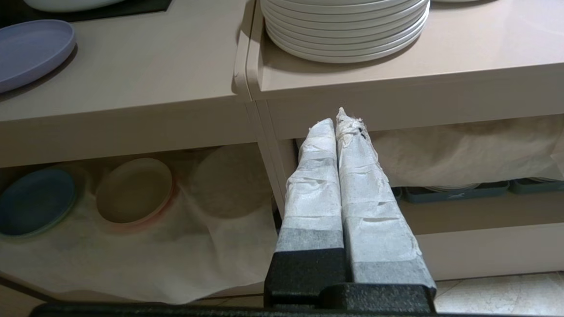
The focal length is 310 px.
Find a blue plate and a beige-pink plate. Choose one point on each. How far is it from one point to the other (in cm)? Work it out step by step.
Blue plate: pixel (33, 201), depth ~ 80.9 cm
Beige-pink plate: pixel (136, 191), depth ~ 81.4 cm
Offset in the image plane ~ 27.2 cm
Depth offset = 81.4 - 80.9 = 0.5 cm
Total distance = sqrt(offset in the image plane**2 + depth offset**2) = sqrt(27.2**2 + 0.5**2) = 27.2 cm
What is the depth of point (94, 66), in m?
0.459
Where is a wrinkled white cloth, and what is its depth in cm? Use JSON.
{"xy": [142, 259], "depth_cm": 74.0}
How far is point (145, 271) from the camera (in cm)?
74.5
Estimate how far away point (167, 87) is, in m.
0.407
